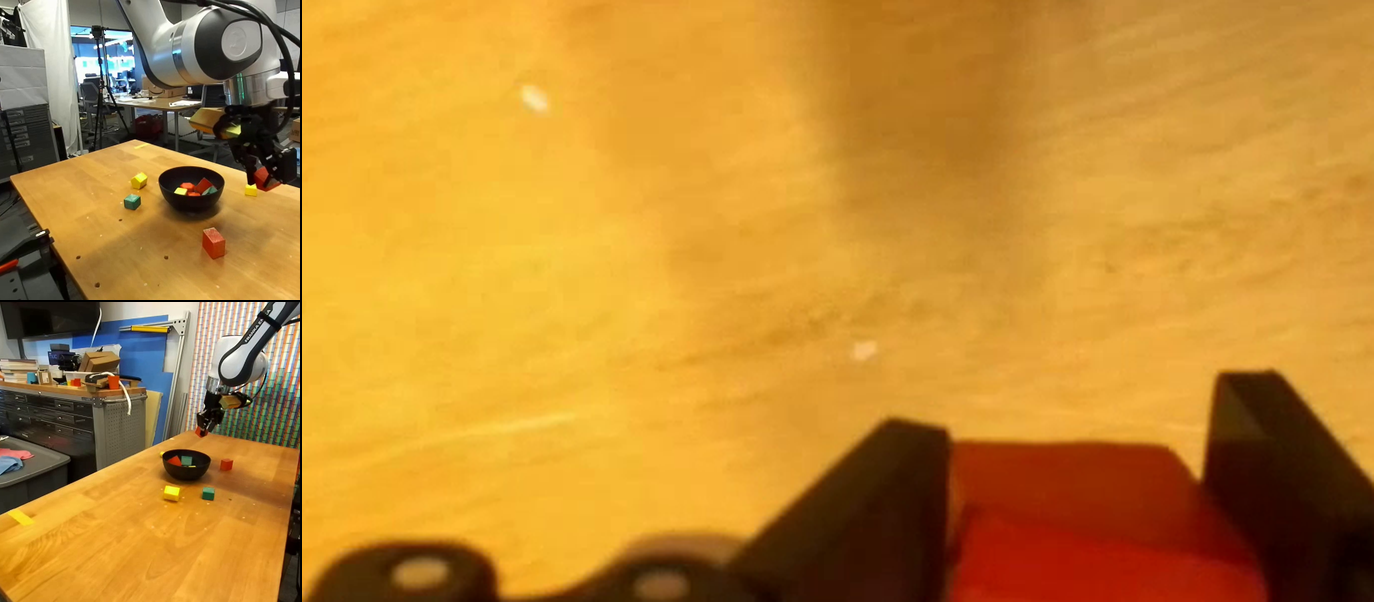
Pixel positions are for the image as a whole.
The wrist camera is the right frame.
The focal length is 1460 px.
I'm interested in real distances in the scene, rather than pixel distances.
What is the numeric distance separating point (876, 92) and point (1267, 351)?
3.39 inches

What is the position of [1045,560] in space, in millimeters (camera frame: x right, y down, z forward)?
(21, 26, 143)

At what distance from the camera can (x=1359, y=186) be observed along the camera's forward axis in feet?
0.83

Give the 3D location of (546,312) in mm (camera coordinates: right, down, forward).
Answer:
(-53, 2, 268)

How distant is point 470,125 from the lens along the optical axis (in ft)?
0.83

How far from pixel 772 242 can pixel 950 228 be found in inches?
1.23

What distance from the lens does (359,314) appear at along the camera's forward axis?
10.58 inches

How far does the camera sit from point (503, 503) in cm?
28.6

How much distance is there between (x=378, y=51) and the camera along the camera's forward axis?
24.8 centimetres

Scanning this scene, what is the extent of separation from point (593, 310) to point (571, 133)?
0.110 feet

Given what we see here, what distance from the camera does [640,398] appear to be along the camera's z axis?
10.83 inches

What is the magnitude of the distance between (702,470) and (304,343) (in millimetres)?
78

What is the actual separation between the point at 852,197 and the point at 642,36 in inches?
1.75

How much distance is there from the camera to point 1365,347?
0.27 m

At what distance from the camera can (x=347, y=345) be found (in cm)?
27.2

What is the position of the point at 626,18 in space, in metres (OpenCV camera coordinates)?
(-0.035, -0.045, 0.245)

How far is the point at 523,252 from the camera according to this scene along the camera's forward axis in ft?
0.86

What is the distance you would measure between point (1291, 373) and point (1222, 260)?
0.090 ft
